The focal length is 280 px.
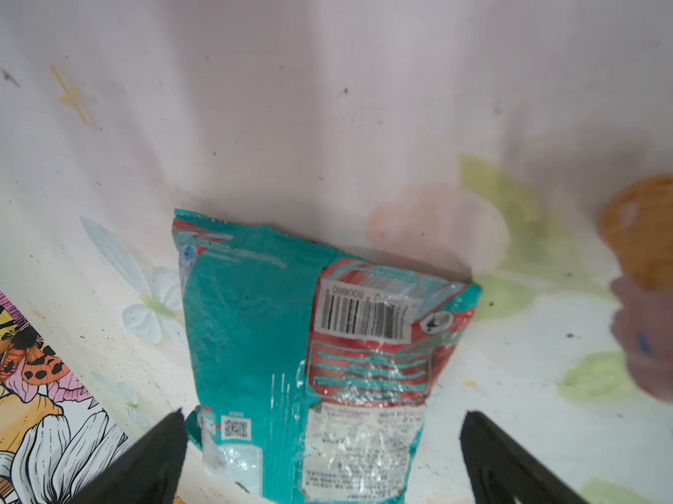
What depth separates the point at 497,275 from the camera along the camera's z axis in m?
0.101

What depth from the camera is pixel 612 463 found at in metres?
0.120

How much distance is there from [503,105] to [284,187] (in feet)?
0.249

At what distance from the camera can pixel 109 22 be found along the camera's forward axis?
0.108m

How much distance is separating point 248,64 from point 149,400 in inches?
13.80

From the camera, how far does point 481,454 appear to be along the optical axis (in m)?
0.080

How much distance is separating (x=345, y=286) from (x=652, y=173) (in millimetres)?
84

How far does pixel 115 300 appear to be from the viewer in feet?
0.706

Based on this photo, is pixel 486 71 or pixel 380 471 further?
pixel 380 471

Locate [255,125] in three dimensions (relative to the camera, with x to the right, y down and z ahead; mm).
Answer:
(-31, -44, 107)

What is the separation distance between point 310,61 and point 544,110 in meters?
0.066

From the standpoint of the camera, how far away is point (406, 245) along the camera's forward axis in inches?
4.25

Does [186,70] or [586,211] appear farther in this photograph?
[186,70]

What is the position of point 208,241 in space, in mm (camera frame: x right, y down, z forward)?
(-56, -4, 120)

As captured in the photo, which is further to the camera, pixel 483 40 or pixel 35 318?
pixel 35 318

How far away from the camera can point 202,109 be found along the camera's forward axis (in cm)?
11.1

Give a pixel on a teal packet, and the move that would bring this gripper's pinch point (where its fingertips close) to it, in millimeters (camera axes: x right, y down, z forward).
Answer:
(307,349), offset (-5, -22, 10)

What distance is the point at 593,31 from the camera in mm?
68
